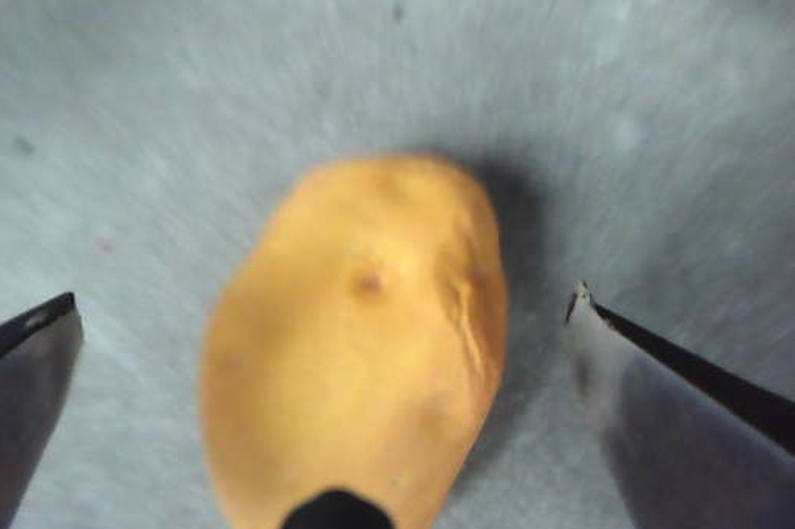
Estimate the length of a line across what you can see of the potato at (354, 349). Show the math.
Physical size ≈ 6.6 cm
Opposite edges: (354, 161), (354, 492)
Size in the image = 492 − 161 = 331 px
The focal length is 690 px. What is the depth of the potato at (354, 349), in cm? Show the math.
Depth = focal length × physical size ÷ size in the image = 690 × 6.6 ÷ 331 = 13.8 cm
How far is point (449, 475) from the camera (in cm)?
13.5
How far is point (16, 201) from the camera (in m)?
0.213
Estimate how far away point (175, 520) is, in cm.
18.3
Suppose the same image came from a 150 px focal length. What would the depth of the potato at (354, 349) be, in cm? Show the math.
Depth = focal length × physical size ÷ size in the image = 150 × 6.6 ÷ 331 = 3.0 cm
